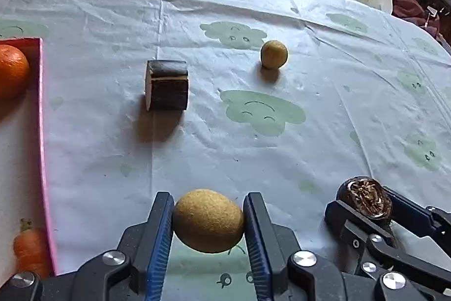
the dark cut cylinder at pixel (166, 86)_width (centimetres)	2.8
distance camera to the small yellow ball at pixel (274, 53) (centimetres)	25.8
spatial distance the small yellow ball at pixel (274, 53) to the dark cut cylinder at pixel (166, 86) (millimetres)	114
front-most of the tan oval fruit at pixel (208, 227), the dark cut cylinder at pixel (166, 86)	tan oval fruit
